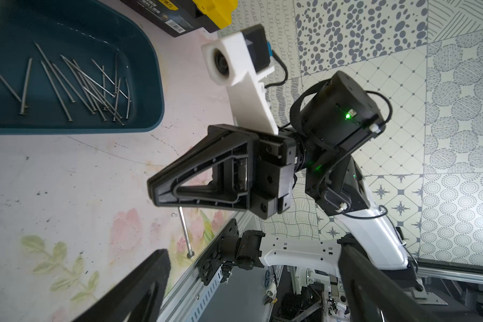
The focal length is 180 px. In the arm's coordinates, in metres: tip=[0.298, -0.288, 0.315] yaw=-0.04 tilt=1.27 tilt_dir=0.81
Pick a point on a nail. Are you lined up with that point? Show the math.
Nail: pixel (54, 65)
Spot straight below the gripper: (25, 239)
Gap right in the picture ≈ -0.036 m (as if seen from straight overhead; perspective puts the point's pixel right of the landing spot)
Gap up in the picture ≈ 0.206 m
Picture right, in the arm's axes = (cos(yaw), sin(yaw)) = (cos(-0.04), sin(-0.04)) = (0.999, -0.040)
Picture up, in the arm's axes = (-sin(yaw), cos(yaw)) = (0.040, 0.999)
Move = gap right × picture right + gap up × picture up = -0.036 × (0.999, -0.040) + 0.206 × (0.040, 0.999) = (-0.028, 0.207) m
New position = tip + move = (0.298, -0.288) + (-0.028, 0.207) = (0.270, -0.081) m
Length of the move = √((-0.028)² + 0.207²) = 0.209 m
Lined up (within 0.02 m)? 0.209 ≥ 0.02, so no
